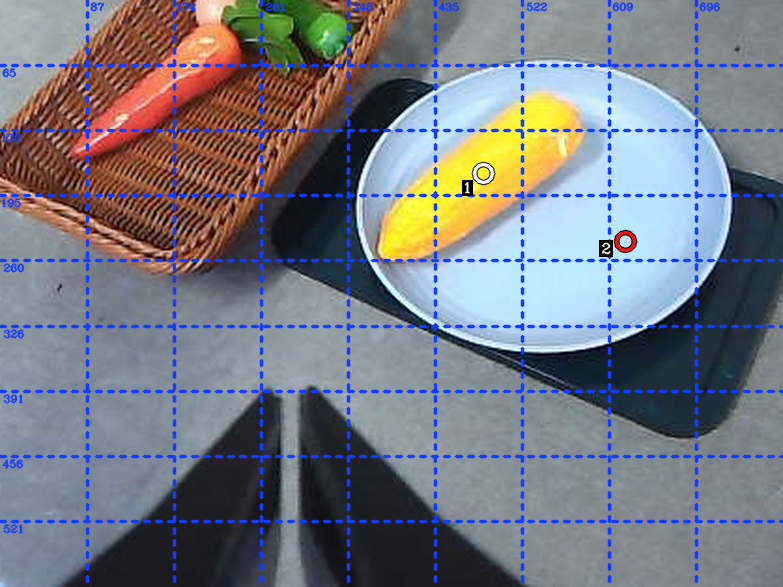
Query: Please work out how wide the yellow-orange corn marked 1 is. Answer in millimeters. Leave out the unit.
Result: 44
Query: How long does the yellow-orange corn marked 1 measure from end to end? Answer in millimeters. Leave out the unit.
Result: 136
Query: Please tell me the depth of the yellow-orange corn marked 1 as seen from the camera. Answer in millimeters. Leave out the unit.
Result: 461
